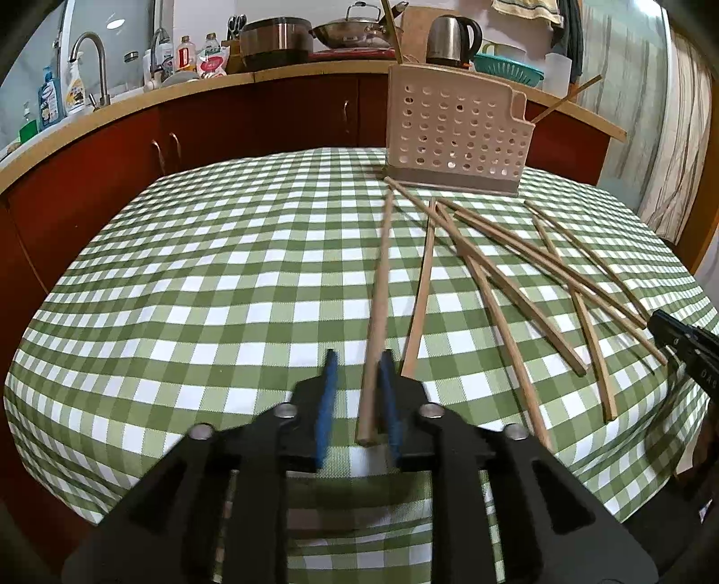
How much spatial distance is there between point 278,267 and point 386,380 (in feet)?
0.409

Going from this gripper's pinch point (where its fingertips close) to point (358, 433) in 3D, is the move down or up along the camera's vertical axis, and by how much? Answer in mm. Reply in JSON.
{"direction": "down", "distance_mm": 27}

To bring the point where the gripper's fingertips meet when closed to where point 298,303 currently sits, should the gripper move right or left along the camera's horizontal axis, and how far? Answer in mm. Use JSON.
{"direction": "left", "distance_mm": 37}

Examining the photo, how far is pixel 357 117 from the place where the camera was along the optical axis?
68.4cm

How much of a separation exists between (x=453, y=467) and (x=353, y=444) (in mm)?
62

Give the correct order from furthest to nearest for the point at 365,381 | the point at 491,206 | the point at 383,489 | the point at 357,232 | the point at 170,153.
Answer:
the point at 170,153, the point at 491,206, the point at 357,232, the point at 365,381, the point at 383,489

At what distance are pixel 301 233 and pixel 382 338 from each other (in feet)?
0.412

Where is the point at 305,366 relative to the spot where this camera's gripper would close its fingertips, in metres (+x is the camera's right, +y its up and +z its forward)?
(-0.027, -0.004, 0.005)

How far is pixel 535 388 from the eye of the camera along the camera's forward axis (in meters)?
0.122

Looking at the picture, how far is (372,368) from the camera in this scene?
13.2 cm

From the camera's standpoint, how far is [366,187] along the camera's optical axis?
0.305 metres

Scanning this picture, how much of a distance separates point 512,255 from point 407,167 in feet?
0.528

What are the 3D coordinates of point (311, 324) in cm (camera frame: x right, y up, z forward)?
(-2.8, -2.0, 15.5)

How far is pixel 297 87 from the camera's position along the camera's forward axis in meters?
0.655

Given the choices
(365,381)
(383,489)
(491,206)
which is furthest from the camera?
(491,206)

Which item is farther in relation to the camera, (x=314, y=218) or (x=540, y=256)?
(x=314, y=218)

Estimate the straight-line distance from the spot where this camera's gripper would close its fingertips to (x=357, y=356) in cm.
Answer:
1.1

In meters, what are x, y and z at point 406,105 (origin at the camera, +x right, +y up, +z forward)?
(0.049, 0.198, 0.247)

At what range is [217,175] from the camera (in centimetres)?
36.2

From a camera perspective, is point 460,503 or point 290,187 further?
point 290,187

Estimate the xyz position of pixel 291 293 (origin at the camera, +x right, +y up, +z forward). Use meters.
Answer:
(-0.043, -0.002, 0.172)

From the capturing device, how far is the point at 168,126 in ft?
1.475

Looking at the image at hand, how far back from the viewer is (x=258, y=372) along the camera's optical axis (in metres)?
0.131

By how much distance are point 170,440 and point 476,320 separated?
18.2 cm

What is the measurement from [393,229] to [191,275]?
17.0 cm

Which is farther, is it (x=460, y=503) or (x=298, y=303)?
(x=298, y=303)

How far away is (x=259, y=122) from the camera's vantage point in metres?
0.762
